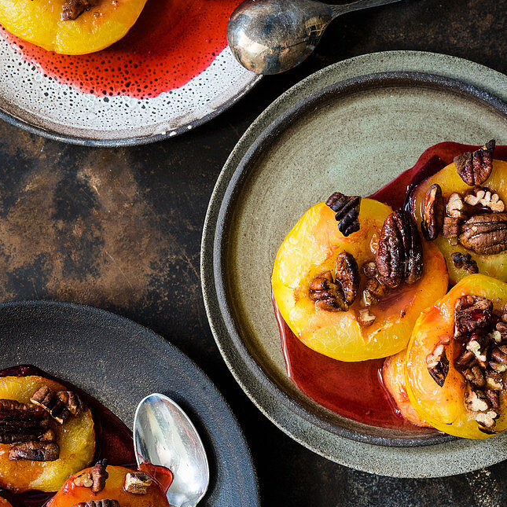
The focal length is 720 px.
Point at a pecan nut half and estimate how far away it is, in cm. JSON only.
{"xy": [398, 251], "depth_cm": 26.2}
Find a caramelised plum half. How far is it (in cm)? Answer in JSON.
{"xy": [354, 277], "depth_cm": 26.2}
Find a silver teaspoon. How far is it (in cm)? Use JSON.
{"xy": [185, 495], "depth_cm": 29.8}
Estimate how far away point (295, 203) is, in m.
0.300
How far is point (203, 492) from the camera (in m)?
0.297
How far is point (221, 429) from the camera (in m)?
0.296
